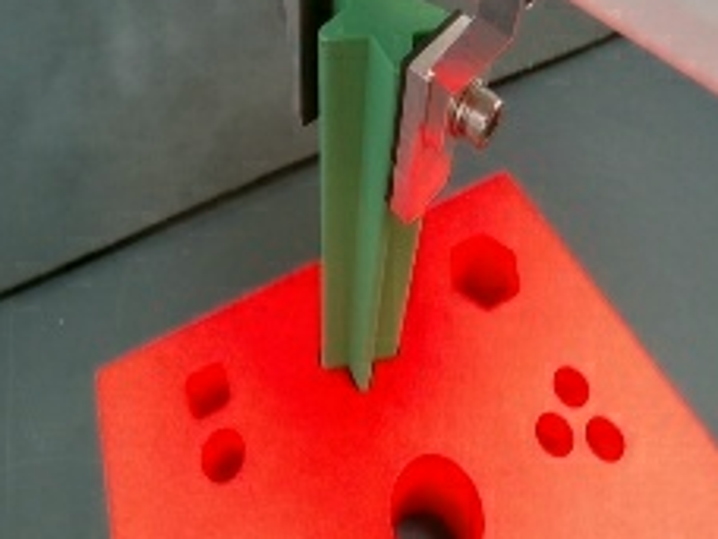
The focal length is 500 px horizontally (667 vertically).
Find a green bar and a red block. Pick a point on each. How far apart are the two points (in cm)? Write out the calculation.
Green bar: at (360, 200), depth ~ 15.9 cm
Red block: at (319, 512), depth ~ 19.2 cm
Offset across the image ~ 9.0 cm
Depth offset = 19.2 - 15.9 = 3.3 cm
Straight-line distance = sqrt(offset across the image**2 + depth offset**2) = sqrt(9.0**2 + 3.3**2) = 9.6 cm
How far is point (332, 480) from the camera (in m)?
0.198
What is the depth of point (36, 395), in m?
0.282
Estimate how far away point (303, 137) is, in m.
0.356
